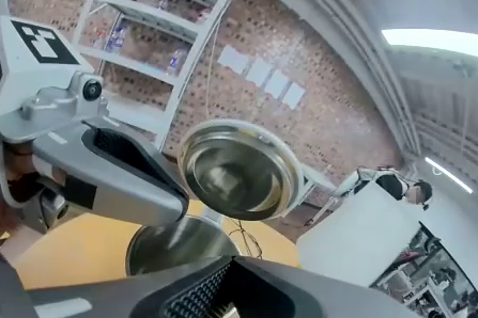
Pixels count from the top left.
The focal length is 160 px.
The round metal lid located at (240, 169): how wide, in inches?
4.8

